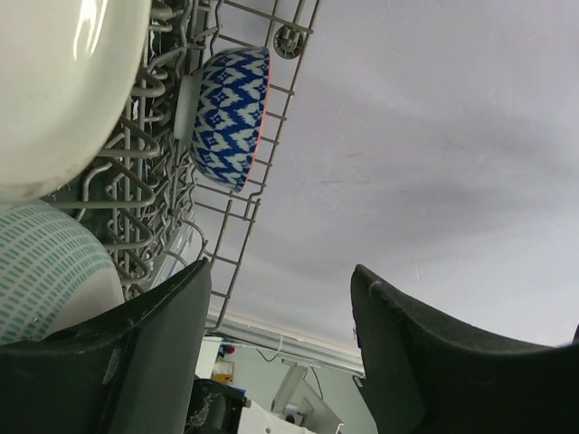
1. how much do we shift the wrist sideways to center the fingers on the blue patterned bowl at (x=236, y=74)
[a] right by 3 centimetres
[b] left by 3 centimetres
[b] left by 3 centimetres
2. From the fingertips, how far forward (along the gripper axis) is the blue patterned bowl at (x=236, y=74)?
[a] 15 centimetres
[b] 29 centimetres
[a] 15 centimetres
